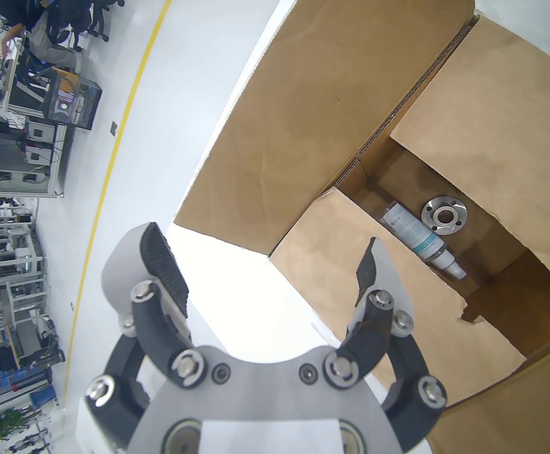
Operator: Pick the farther one: the round metal flange seen at (443, 214) or the surface at (230, 163).
Robot: the round metal flange seen at (443, 214)
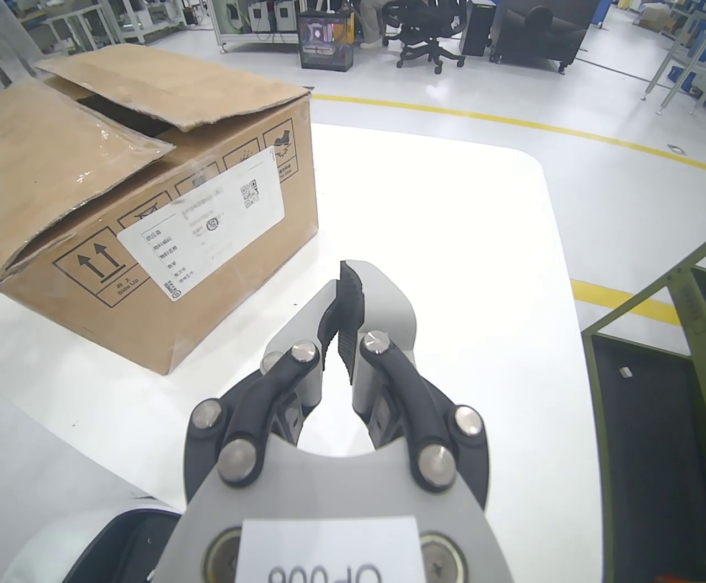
Operator: Pick the farther one: the box seen at (137, 181) or the surface at (620, 276).
Robot: the surface at (620, 276)
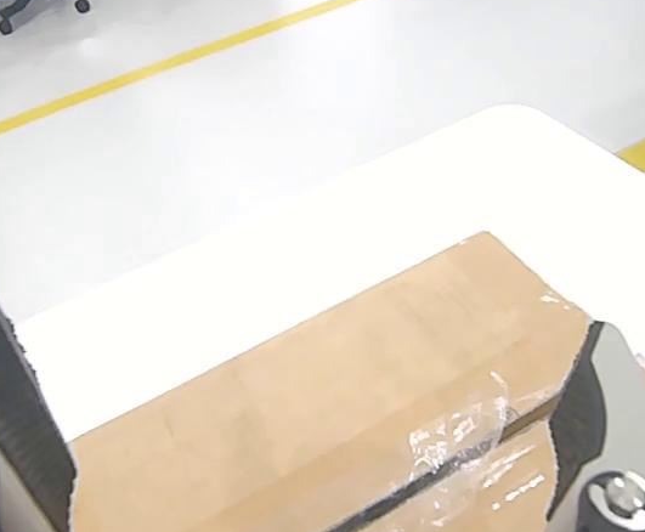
Operator: Pick the farther one: the surface at (377, 492) or the surface at (423, 98).
Robot: the surface at (423, 98)
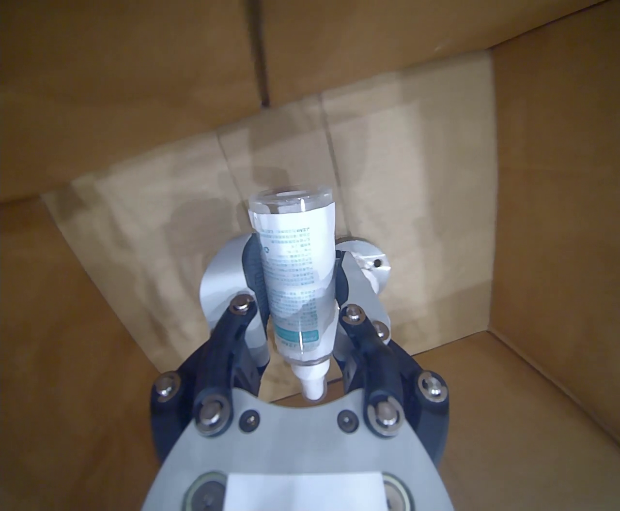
Operator: Pick the farther one: the surface at (442, 115) or the surface at (240, 247).
Robot: the surface at (442, 115)
